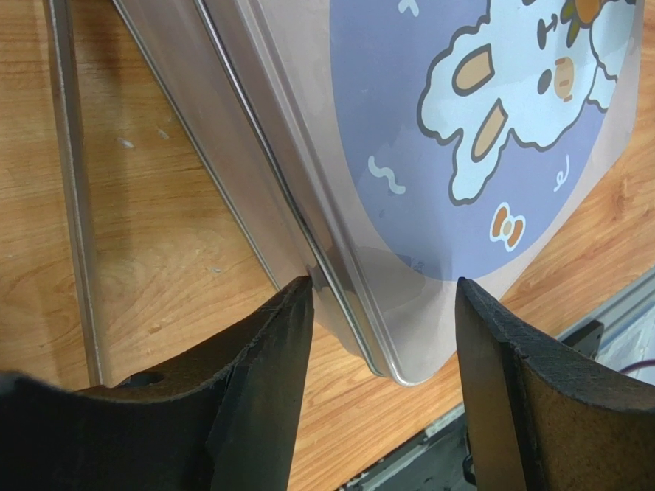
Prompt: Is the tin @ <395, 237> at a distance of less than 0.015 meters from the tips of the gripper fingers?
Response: No.

